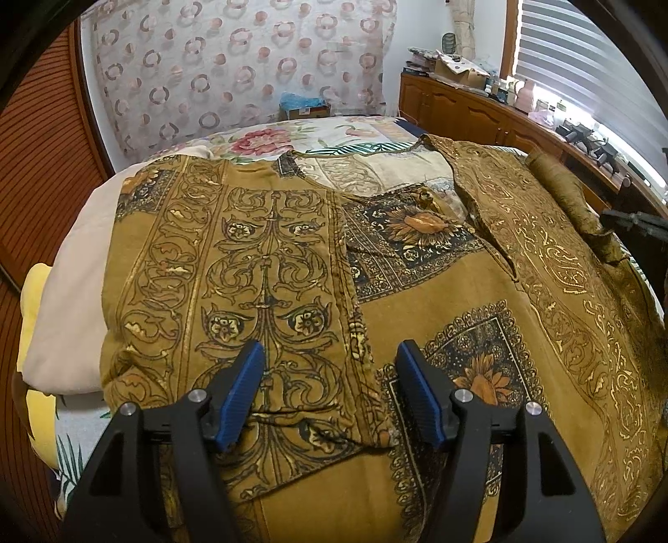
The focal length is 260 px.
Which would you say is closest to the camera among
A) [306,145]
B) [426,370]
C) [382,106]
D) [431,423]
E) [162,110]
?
[431,423]

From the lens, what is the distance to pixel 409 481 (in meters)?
0.072

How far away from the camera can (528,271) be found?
0.493ft

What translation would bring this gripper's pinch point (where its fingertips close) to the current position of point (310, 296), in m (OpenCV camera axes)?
(-0.011, -0.025, 0.004)

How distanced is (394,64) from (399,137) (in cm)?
119.2

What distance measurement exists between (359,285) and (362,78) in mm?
2089

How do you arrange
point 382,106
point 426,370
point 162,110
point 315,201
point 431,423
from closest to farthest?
1. point 431,423
2. point 426,370
3. point 315,201
4. point 162,110
5. point 382,106

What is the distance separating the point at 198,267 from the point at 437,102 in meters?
1.940

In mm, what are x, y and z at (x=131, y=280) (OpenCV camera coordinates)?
(-107, 2, 107)

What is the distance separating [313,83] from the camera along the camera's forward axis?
150.4cm

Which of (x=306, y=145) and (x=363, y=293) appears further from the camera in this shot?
(x=306, y=145)

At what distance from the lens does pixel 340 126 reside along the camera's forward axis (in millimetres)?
1095

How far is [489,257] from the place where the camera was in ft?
0.487

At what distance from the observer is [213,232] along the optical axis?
154mm

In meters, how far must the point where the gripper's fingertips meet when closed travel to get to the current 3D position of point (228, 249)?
0.085

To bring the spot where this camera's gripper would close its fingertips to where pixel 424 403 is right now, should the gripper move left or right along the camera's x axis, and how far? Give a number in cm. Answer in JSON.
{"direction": "right", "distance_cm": 3.1}

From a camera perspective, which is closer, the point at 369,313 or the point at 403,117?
the point at 369,313

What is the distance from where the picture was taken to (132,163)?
1.399m

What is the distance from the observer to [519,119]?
878 mm

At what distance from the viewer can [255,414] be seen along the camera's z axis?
0.090 metres

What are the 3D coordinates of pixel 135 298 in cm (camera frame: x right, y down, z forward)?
(-9.9, 1.0, 10.2)

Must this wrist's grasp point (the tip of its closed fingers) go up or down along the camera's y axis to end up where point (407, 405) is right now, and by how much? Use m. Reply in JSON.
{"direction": "down", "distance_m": 0.021}

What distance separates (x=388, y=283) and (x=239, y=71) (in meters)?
1.930

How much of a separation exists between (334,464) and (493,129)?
64.03 inches

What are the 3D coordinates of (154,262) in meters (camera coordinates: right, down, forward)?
(-0.099, -0.008, 0.119)

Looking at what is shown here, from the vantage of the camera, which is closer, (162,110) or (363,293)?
(363,293)
